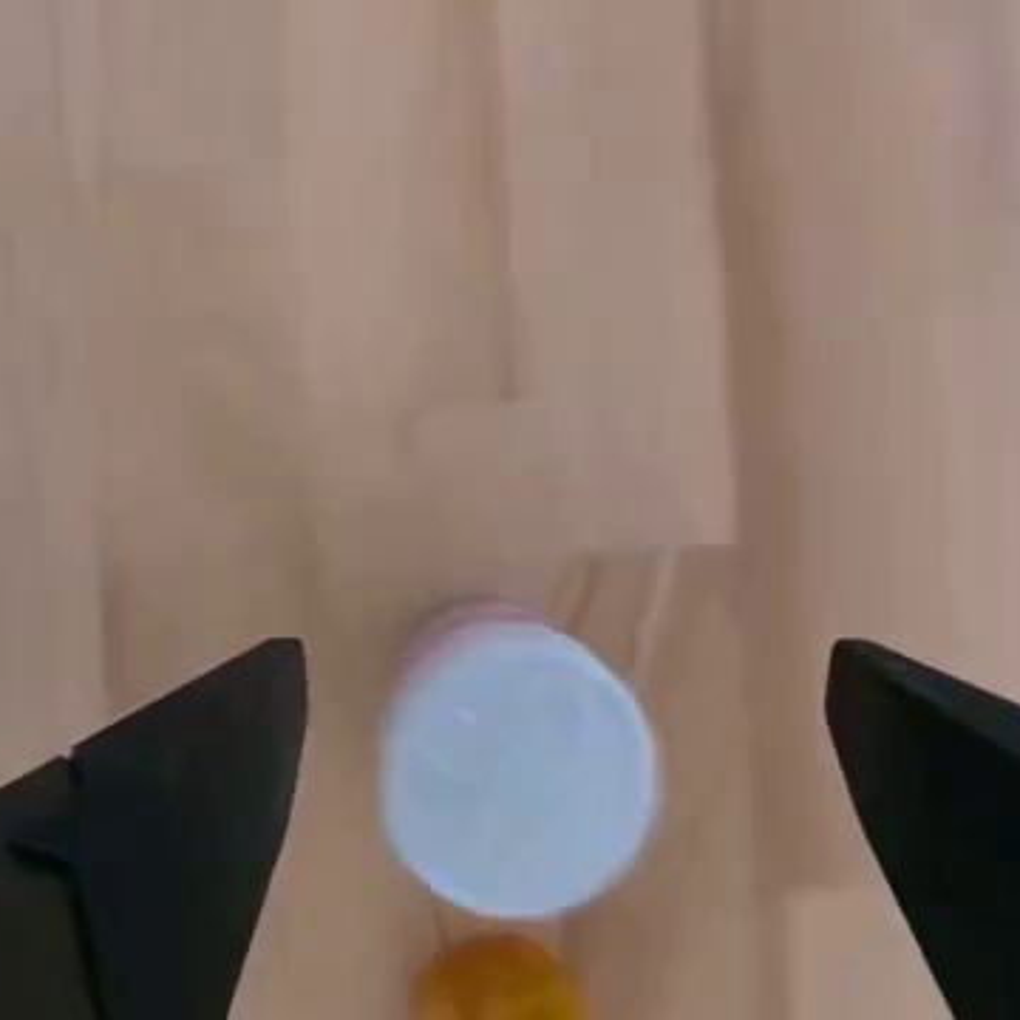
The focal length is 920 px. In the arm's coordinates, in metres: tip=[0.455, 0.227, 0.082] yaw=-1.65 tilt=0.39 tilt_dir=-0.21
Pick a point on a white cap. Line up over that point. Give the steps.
White cap: pixel (519, 763)
Where the gripper would land: (566, 655)
Offset right in the image ~ -0.006 m
Offset up in the image ~ -0.015 m
Image right, in the arm's axes = (cos(yaw), sin(yaw)) = (cos(-1.65), sin(-1.65)) = (-0.079, -0.997)
Image up, in the arm's axes = (-sin(yaw), cos(yaw)) = (0.997, -0.079)
Move = offset right * image right + offset up * image up = -0.006 * (-0.079, -0.997) + (-0.015) * (0.997, -0.079) = (-0.014, 0.007) m
Goal = tip + move = (0.455, 0.227) + (-0.014, 0.007) = (0.441, 0.234) m
Length of the move = sqrt((-0.014)**2 + 0.007**2) = 0.016 m
Lined up to begin with (within 0.02 m)? 0.016 < 0.02, so yes
